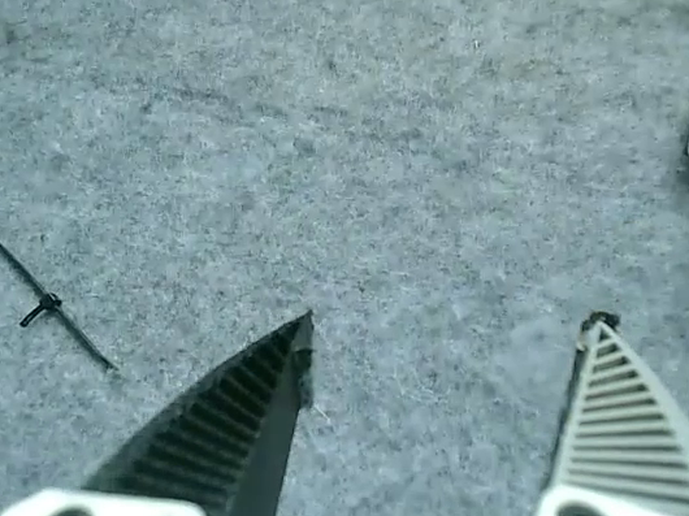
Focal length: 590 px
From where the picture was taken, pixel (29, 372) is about 0.190 m away.
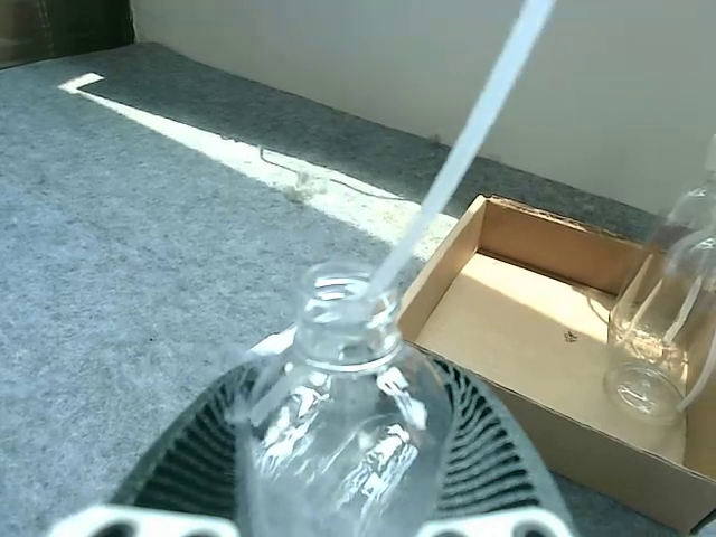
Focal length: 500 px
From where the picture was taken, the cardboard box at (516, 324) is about 0.299 m away.
